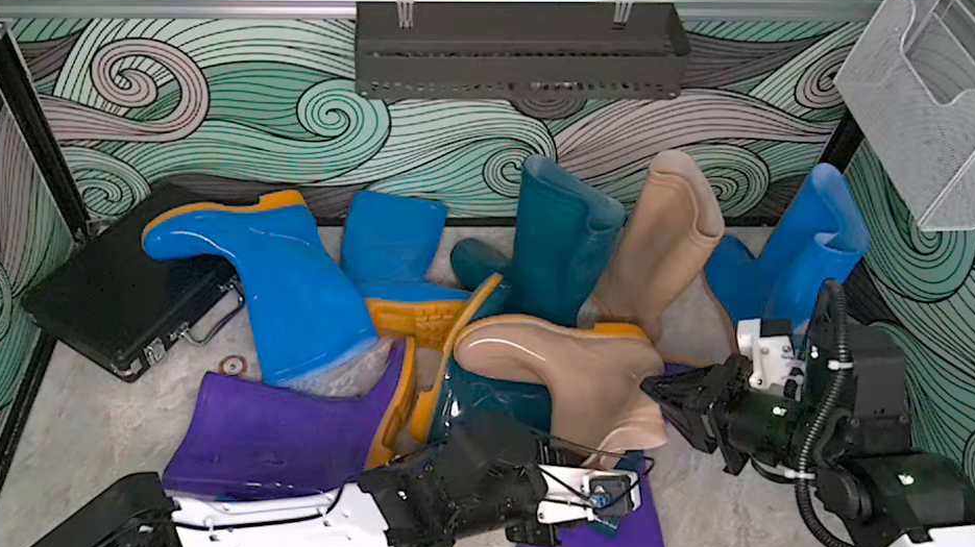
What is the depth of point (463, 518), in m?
0.65
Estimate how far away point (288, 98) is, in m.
1.11
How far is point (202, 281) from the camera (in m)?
1.08
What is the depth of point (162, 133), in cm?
116.5
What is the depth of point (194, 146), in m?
1.15
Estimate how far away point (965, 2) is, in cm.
88.5
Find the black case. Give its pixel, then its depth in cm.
(128, 306), 108.1 cm
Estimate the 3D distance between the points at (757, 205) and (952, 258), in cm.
34.3
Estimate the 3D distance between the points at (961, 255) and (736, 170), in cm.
35.9
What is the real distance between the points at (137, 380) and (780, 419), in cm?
78.9
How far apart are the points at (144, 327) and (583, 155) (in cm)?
70.6
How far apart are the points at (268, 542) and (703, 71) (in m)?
0.89
